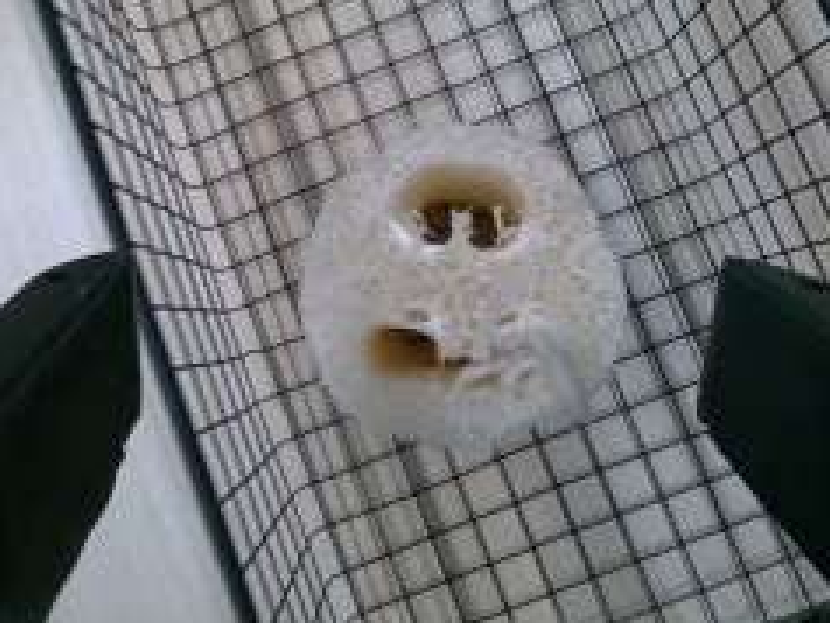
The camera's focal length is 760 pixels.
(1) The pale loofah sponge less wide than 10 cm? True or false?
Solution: True.
